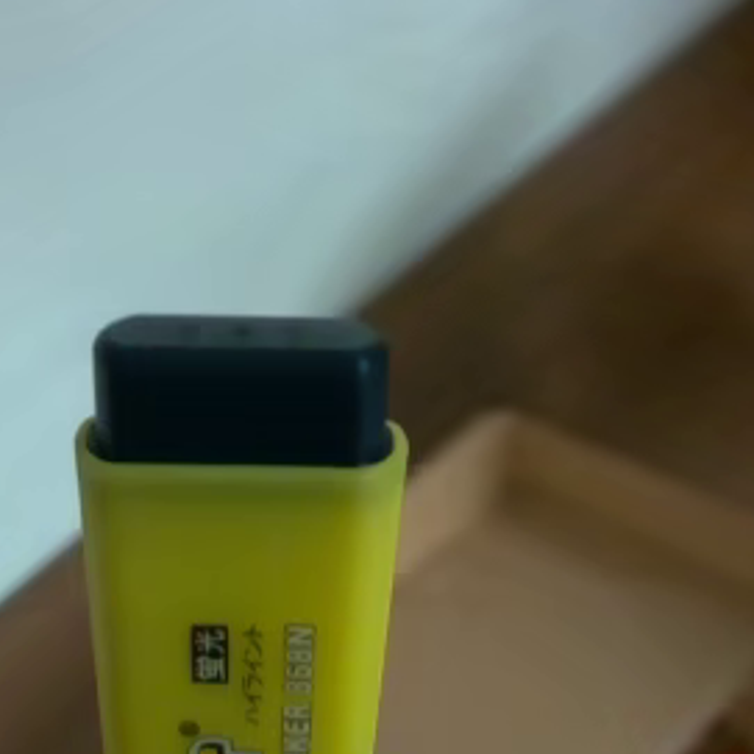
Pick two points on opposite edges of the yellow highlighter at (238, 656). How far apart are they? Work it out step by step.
Actual span ≈ 2.4 cm
Endpoints: (98, 656), (382, 656)
Span in the image = 382 - 98 = 284 px
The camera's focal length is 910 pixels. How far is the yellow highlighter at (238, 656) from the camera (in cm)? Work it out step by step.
Depth = focal length × actual span / span in the image = 910 × 2.4 / 284 = 7.7 cm
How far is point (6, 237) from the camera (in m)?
0.336
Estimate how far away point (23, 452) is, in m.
0.419
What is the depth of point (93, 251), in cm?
37.3
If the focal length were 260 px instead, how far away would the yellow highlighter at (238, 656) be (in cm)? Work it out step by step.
Depth = focal length × actual span / span in the image = 260 × 2.4 / 284 = 2.2 cm
